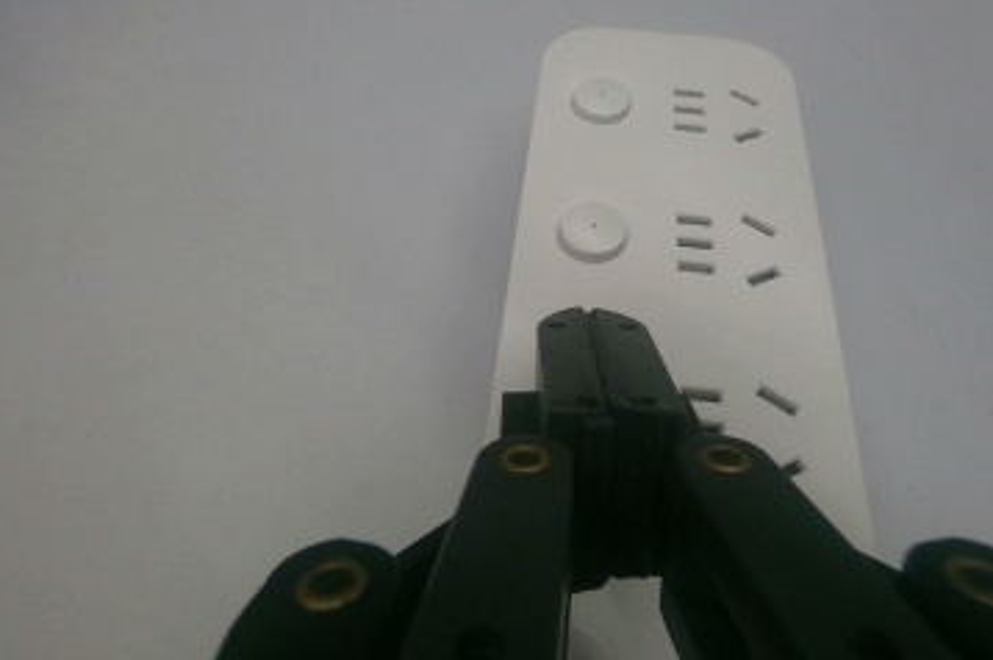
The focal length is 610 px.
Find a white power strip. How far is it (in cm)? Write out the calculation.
Location: (667, 237)
Endpoints: (513, 253), (831, 300)
Span in the image = √((831 − 513)² + (300 − 253)²) = 321 px
Actual span ≈ 6.5 cm
Depth = focal length × actual span ÷ span in the image = 610 × 6.5 ÷ 321 = 12.4 cm
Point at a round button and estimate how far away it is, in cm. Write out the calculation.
Location: (603, 101)
Endpoints: (572, 101), (631, 101)
Span in the image = 631 − 572 = 59 px
Actual span ≈ 1.4 cm
Depth = focal length × actual span ÷ span in the image = 610 × 1.4 ÷ 59 = 14.5 cm
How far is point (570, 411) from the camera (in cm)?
7.3
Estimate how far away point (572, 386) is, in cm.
7.8
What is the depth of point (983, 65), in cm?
21.8
